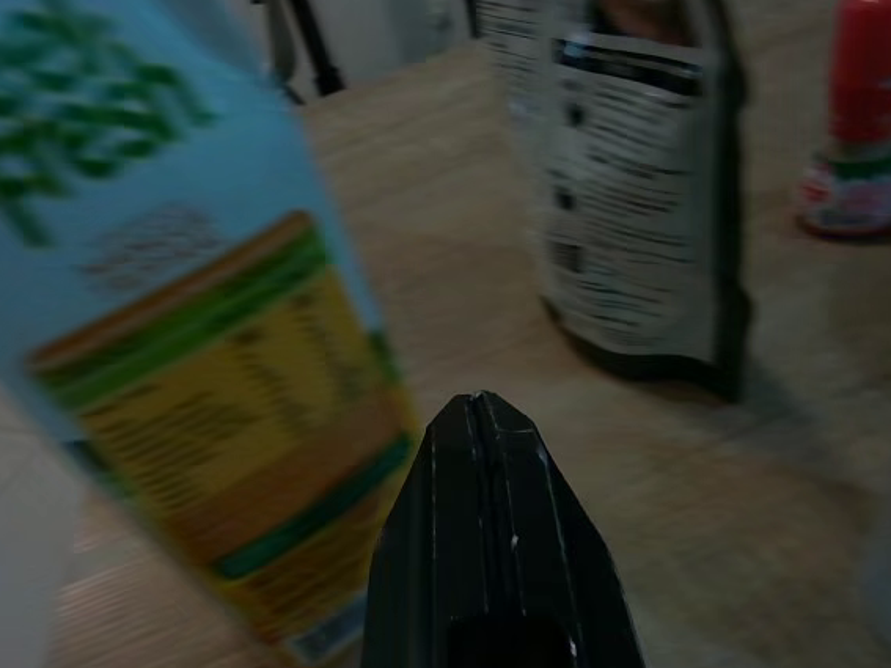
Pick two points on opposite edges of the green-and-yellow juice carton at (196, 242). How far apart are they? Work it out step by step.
Physical size ≈ 6.4 cm
Endpoints: (30, 414), (300, 135)
Apparent size = √((300 − 30)² + (414 − 135)²) = 388 px
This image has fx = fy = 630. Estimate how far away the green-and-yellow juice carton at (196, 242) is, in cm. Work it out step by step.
Depth = focal length × physical size / apparent size = 630 × 6.4 / 388 = 10.4 cm
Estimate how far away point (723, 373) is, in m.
0.219
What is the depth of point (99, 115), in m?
0.090
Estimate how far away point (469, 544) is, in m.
0.070
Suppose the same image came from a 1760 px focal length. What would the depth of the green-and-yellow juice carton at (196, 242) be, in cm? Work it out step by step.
Depth = focal length × physical size / apparent size = 1760 × 6.4 / 388 = 29.0 cm
